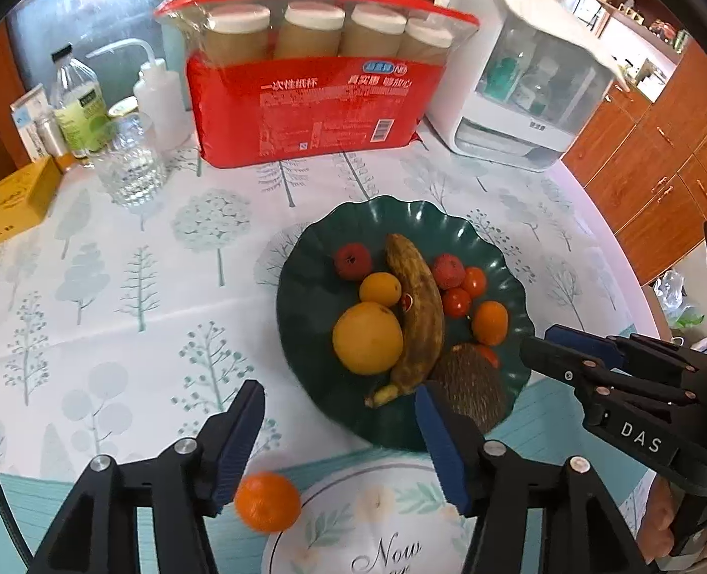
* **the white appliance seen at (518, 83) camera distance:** 13.2 inches
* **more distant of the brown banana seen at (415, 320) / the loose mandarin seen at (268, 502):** the brown banana
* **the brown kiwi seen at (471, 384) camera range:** 7.6 inches
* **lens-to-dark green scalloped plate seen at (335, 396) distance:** 8.5 inches
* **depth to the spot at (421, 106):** 13.2 inches
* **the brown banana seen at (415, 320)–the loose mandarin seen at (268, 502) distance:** 6.7 inches
